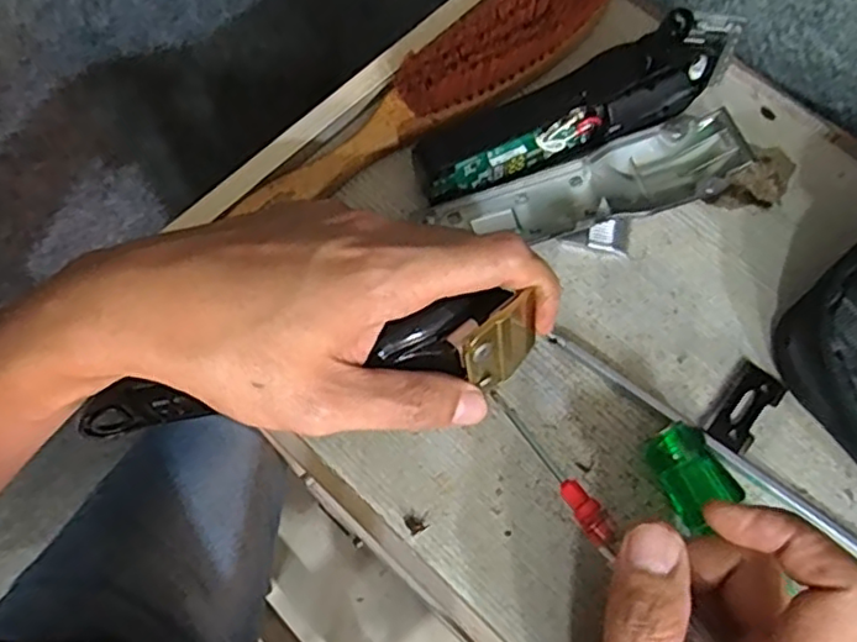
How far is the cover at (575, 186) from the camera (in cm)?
34.4
